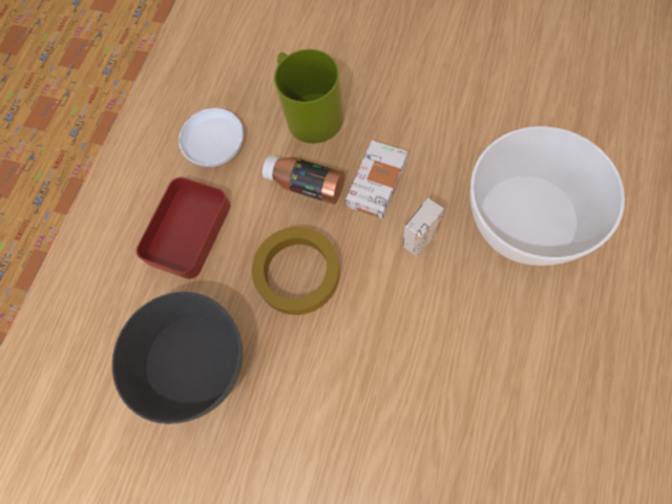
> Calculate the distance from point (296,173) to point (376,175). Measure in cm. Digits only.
9.9
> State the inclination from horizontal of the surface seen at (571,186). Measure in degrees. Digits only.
68
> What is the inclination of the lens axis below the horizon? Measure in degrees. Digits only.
70
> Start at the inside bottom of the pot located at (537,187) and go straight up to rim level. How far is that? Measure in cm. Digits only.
7.5
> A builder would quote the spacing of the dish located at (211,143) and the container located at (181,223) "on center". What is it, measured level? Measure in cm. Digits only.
13.2
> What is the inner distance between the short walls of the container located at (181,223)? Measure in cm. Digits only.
11.5
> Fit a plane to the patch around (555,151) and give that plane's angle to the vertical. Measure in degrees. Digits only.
15
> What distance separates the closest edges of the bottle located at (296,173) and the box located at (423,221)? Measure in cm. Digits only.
10.0
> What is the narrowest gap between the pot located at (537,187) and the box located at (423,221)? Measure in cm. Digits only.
3.1
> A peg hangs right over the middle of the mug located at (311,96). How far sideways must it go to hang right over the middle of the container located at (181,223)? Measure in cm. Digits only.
23.0
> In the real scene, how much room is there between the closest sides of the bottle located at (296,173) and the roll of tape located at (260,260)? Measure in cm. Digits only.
4.2
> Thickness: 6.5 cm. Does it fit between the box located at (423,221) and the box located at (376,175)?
no
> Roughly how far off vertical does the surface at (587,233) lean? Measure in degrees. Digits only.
20
